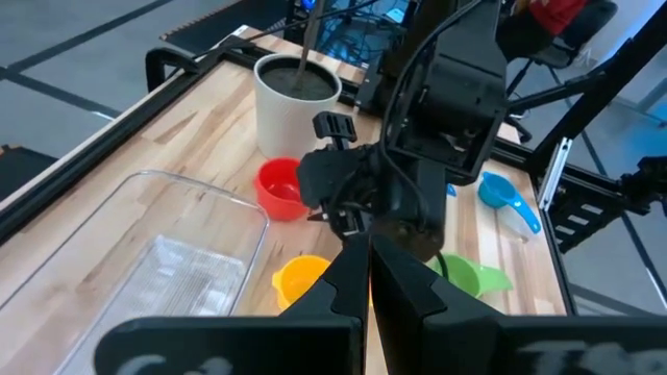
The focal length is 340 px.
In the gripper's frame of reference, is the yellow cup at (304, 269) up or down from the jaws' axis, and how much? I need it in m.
down 0.173 meters
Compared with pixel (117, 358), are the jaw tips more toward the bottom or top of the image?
top
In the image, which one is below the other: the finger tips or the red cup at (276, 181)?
the finger tips
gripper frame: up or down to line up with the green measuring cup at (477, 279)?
down
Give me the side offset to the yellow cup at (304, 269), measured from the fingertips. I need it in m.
left 0.049 meters
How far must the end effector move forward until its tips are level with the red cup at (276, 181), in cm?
roughly 39.2 centimeters
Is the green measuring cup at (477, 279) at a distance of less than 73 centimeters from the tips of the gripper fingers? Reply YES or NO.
YES
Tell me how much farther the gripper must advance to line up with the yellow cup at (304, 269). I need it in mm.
roughly 255 millimeters
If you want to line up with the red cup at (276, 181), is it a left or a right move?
left
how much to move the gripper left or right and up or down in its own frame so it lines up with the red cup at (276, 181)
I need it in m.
left 0.103 meters, down 0.107 meters
